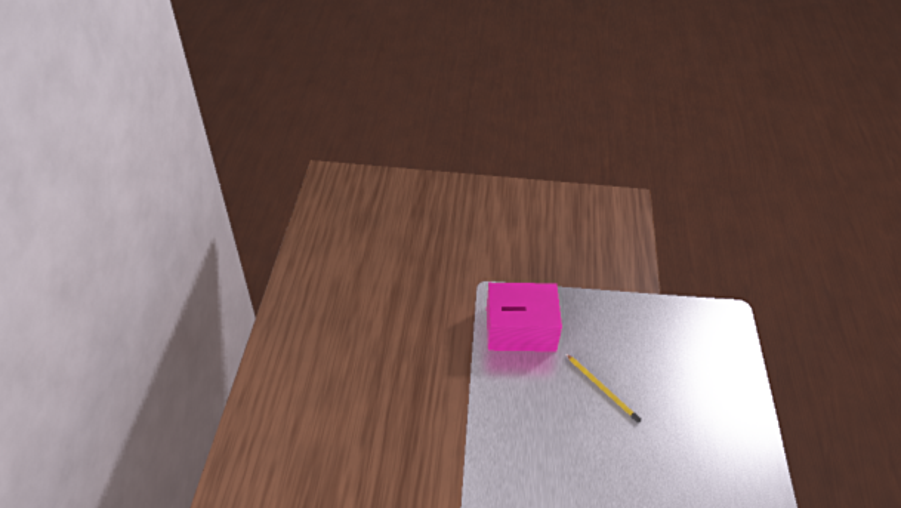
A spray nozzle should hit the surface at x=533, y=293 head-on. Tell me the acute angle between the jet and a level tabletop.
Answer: 90 degrees
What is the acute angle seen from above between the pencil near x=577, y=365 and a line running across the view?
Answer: 50 degrees
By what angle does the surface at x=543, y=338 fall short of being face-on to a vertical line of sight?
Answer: 90 degrees
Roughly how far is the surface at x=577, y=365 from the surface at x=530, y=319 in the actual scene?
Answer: 83 mm
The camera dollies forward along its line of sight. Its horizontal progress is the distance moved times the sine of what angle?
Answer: 42 degrees
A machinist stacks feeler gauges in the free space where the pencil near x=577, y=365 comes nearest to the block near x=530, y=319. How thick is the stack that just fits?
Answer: 12 mm
